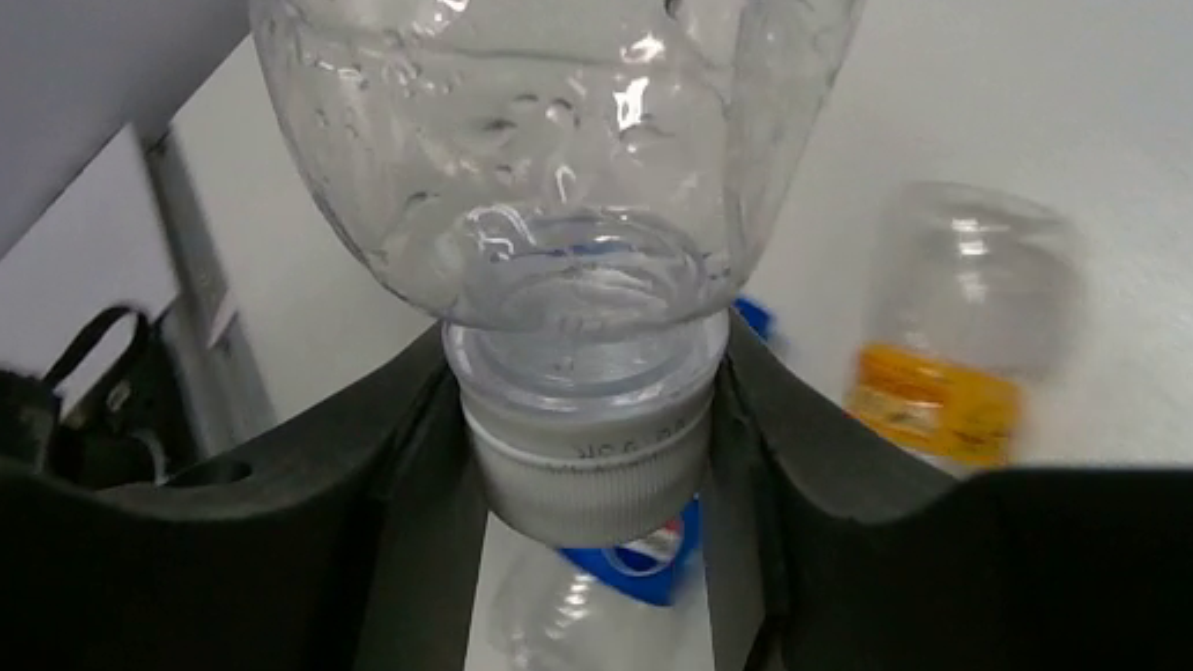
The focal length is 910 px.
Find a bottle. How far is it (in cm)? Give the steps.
Location: (583, 618)
Opposite edges: (506, 580), (678, 614)
Size in the image = sqrt((678 - 506)^2 + (614 - 580)^2) = 175 px
True size ≈ 7.0 cm
Distance = focal length * true size / size in the image = 910 * 7.0 / 175 = 36.4 cm
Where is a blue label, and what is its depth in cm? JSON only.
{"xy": [641, 568], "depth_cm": 31.3}
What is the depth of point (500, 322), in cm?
9.6
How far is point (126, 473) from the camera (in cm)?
48.3
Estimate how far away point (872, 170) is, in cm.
37.7
